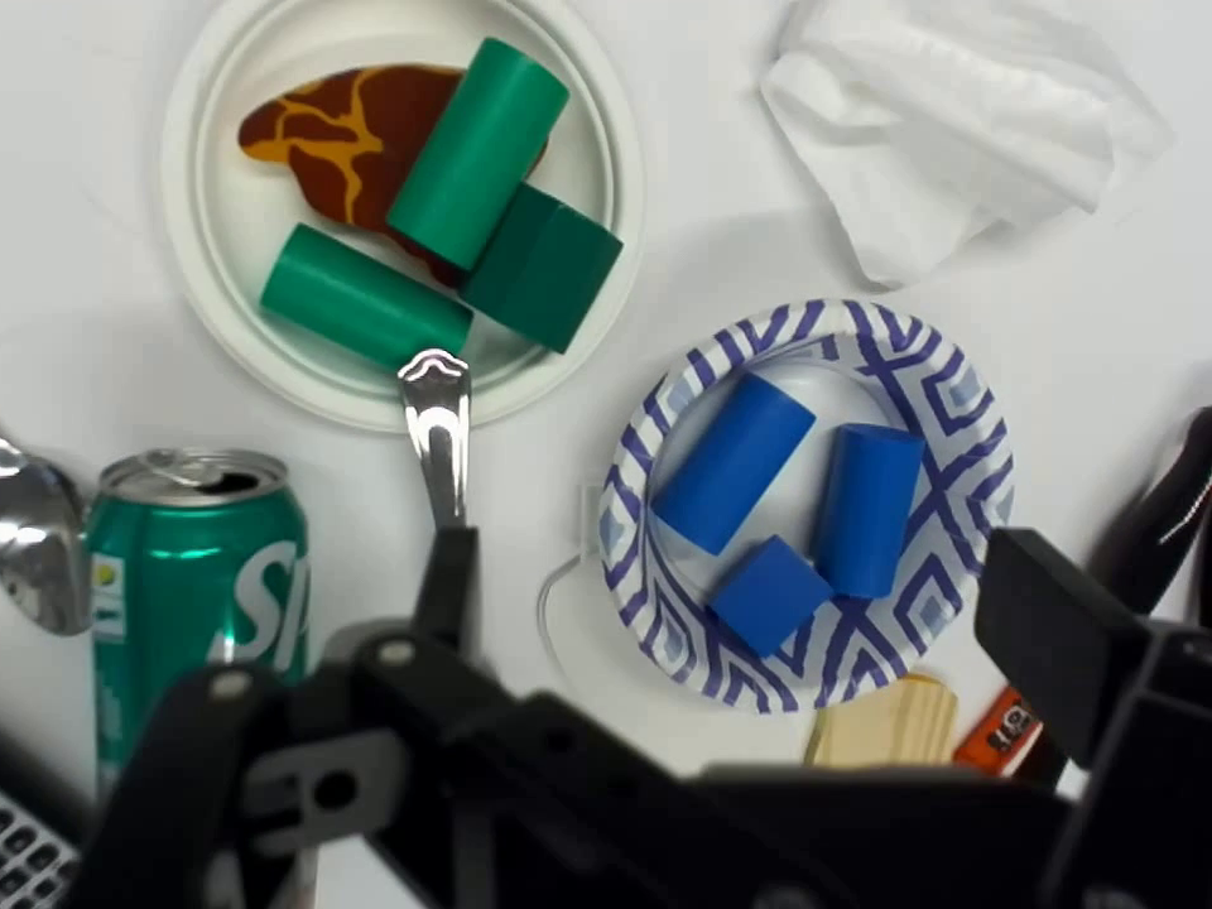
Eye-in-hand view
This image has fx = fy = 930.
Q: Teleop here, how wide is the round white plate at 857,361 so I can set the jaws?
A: Around 15.4 cm
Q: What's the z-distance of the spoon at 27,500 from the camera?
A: Around 30.8 cm
